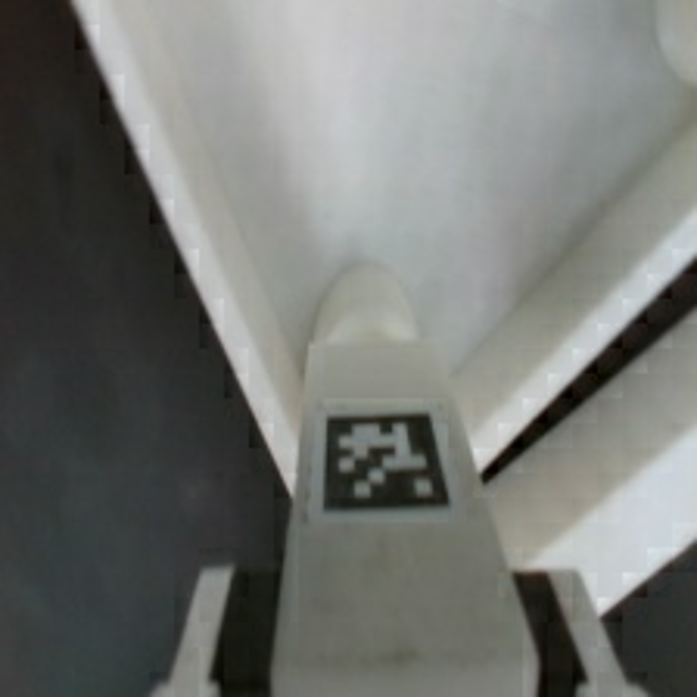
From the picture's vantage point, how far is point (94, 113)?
0.465 ft

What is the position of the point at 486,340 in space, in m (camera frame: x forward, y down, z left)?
(0.156, 0.000, -0.042)

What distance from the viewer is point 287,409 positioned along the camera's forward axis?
0.438ft

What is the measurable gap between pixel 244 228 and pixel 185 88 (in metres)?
0.027

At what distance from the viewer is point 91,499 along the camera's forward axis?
0.537ft

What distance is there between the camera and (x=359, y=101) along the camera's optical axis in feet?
0.464

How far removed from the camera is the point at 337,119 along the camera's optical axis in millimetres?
142

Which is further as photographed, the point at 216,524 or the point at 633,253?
the point at 216,524

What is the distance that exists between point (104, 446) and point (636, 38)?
0.177 m

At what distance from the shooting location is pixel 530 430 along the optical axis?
0.537 ft

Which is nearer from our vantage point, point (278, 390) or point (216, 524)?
point (278, 390)

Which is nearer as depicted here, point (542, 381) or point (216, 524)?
point (542, 381)

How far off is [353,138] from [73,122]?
8.1 cm

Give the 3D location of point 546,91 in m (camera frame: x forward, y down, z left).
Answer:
(0.143, -0.041, -0.056)

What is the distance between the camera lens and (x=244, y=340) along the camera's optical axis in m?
0.125

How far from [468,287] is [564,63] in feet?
0.147

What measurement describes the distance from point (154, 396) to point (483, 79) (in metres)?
0.115

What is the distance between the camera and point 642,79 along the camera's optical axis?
14.3 centimetres

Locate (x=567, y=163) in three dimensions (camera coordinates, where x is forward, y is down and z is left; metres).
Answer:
(0.147, -0.030, -0.064)

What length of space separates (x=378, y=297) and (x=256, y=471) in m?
0.054

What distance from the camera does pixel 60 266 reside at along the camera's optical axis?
0.490ft
